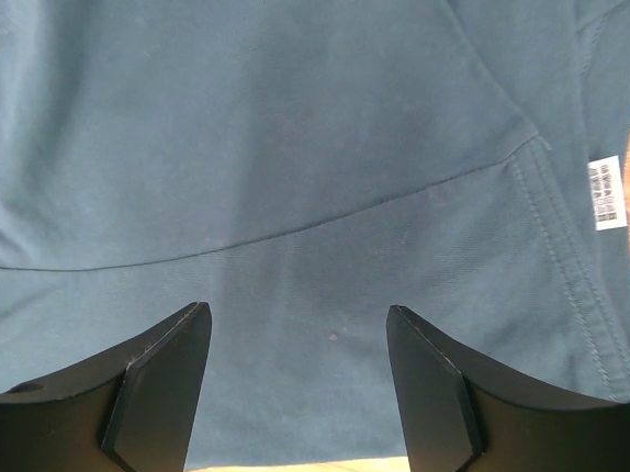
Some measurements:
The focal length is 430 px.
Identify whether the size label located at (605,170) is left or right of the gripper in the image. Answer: right
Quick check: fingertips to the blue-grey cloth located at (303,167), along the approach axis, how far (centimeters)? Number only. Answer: 6.0
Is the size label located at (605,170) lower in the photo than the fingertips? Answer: no
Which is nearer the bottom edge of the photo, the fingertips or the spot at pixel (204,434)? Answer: the spot at pixel (204,434)
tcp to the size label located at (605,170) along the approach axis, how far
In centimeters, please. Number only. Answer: 4.9
